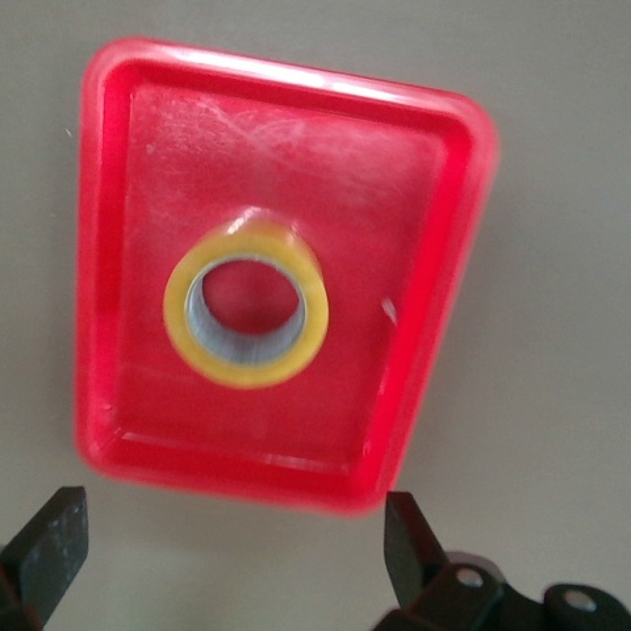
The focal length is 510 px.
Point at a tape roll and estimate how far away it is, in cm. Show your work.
Position in the image: (239, 360)
Opposite edges: (225, 226), (264, 385)
Apparent span = sqrt((264 - 225)^2 + (385 - 226)^2) = 164 px
Physical span: about 11.5 cm
Depth = focal length * physical span / apparent span = 510 * 11.5 / 164 = 35.8 cm
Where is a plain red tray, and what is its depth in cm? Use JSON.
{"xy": [196, 137], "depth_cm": 35.3}
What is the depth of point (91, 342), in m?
0.382
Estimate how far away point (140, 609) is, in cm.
52.7
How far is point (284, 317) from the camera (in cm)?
40.1
